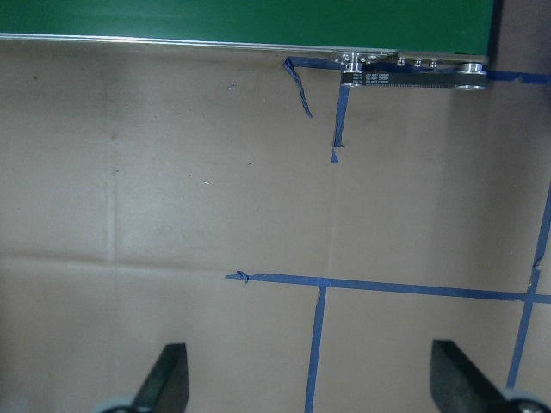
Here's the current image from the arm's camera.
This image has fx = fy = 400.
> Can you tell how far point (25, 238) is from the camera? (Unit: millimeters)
466 millimeters
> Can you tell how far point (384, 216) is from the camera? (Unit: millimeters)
450 millimeters
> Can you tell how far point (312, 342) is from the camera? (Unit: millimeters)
483 millimeters
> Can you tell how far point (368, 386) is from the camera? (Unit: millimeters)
492 millimeters
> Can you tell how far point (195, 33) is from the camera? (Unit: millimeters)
348 millimeters
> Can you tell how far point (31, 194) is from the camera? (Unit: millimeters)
455 millimeters
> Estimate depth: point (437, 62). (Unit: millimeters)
349 millimeters
